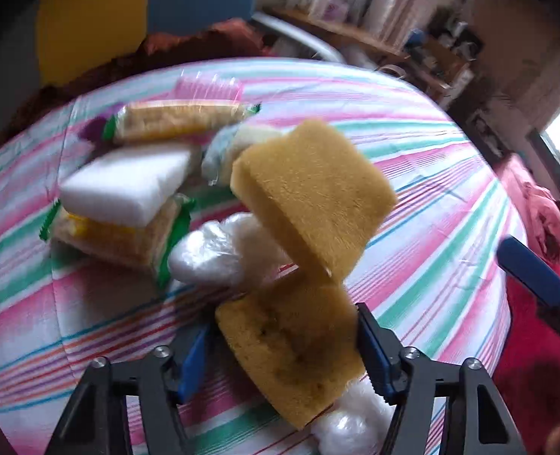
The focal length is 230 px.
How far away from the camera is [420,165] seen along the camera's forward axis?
0.255 m

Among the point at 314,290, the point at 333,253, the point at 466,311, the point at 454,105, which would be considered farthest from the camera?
the point at 454,105

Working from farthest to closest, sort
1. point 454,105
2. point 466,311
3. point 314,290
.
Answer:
point 454,105, point 466,311, point 314,290

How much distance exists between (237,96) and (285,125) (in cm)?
5.7

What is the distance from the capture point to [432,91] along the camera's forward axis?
50.82 inches

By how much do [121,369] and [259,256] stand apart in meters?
0.078

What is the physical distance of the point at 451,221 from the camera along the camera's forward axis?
21.4 centimetres

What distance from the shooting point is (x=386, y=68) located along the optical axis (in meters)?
0.738

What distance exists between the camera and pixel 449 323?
14.5 centimetres

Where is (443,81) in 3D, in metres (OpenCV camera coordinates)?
(1.094, -1.031, 1.049)

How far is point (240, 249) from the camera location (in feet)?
0.335

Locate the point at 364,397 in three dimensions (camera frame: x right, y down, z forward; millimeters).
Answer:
(41, 82, 85)

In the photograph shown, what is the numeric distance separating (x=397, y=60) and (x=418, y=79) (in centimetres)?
63.6

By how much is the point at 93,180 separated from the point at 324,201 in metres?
0.108

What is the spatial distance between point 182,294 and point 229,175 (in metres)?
0.076

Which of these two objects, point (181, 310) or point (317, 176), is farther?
point (181, 310)

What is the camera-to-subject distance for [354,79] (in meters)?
0.352

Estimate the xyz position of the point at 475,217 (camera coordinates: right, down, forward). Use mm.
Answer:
(274, -21, 239)

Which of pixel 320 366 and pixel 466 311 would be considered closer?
pixel 320 366

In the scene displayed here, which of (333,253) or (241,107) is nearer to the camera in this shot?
(333,253)

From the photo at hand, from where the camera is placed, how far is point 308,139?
0.096 metres

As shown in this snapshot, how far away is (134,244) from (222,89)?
15.9cm

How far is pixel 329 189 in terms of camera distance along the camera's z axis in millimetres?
89
